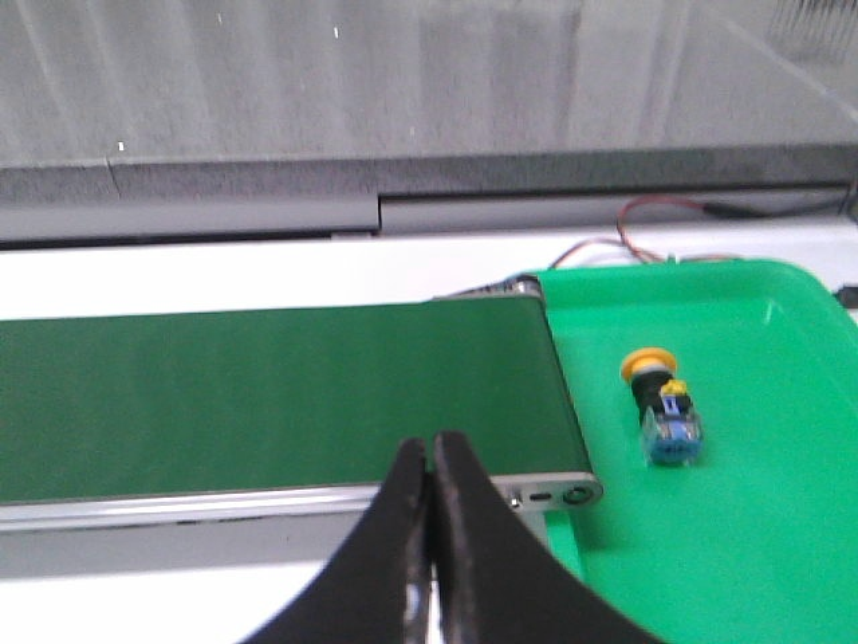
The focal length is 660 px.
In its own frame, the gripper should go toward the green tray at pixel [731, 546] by 7 inches to the right and 8 inches down.
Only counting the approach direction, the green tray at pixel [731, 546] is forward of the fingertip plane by 9 inches.
